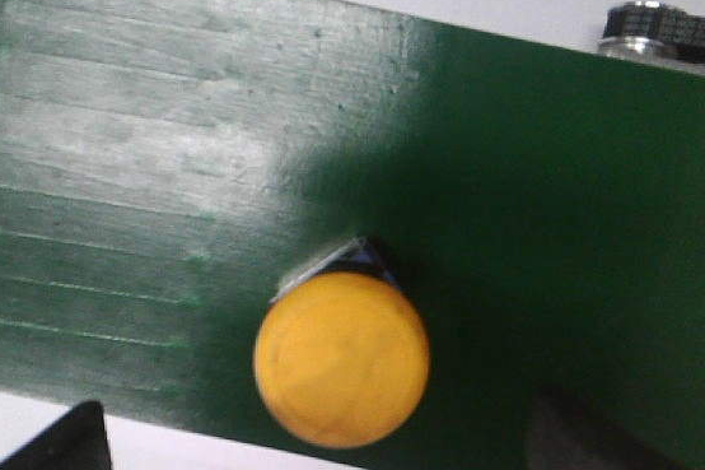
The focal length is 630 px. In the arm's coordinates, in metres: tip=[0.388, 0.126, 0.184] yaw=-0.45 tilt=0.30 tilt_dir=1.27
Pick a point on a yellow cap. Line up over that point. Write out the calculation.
Yellow cap: at (342, 358)
Where the gripper would land: (332, 419)
Error right in the picture: about 0.002 m
Error up in the picture: about 0.013 m
Picture right, in the arm's axes = (cos(yaw), sin(yaw)) = (cos(-0.45), sin(-0.45)) = (0.900, -0.435)
Picture up, in the arm's axes = (-sin(yaw), cos(yaw)) = (0.435, 0.900)
Move = error right * picture right + error up * picture up = 0.002 * (0.900, -0.435) + 0.013 * (0.435, 0.900) = (0.007, 0.011) m
New position = tip + move = (0.388, 0.126) + (0.007, 0.011) = (0.395, 0.137) m
Distance to move = sqrt(0.007^2 + 0.011^2) = 0.013 m
Lined up to begin with (within 0.02 m)? 0.013 < 0.02, so yes
